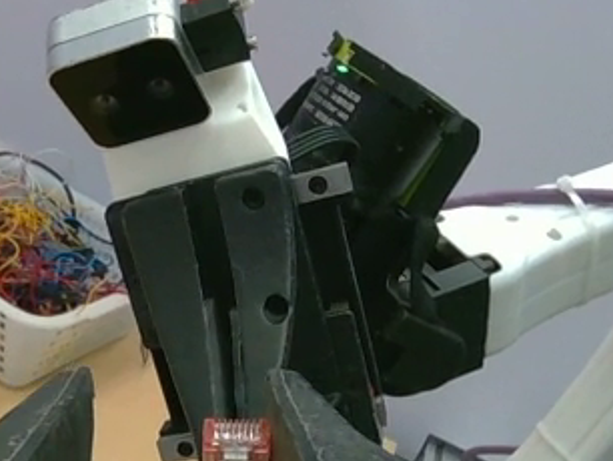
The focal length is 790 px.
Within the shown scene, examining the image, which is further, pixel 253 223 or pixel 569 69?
pixel 569 69

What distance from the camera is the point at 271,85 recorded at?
829mm

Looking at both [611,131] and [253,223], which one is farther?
[611,131]

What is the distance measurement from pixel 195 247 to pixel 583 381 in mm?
373

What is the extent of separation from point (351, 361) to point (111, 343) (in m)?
0.619

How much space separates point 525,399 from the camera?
85.9cm

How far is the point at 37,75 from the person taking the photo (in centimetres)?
88.6

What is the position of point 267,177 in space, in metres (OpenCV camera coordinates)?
(-0.012, -0.015, 0.234)

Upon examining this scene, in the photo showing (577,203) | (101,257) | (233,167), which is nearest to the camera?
(233,167)

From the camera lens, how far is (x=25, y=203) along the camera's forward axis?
2.758ft

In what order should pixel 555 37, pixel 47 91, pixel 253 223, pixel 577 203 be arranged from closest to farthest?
pixel 253 223 < pixel 577 203 < pixel 555 37 < pixel 47 91

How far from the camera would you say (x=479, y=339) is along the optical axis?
37.6 centimetres

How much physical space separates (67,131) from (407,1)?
402 millimetres

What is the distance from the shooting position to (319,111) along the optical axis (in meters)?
0.315

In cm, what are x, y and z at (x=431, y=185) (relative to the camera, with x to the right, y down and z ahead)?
(5.0, -1.8, 33.2)

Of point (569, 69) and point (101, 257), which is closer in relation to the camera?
point (569, 69)

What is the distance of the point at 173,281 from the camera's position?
23.3cm

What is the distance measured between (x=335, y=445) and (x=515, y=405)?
81.1 cm

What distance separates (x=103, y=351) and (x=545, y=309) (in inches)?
20.91

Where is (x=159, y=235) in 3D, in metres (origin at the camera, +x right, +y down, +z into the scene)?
(-0.045, 0.002, 0.237)

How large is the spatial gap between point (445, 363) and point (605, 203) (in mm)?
127

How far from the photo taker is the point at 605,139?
2.558ft

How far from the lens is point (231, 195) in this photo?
235 millimetres
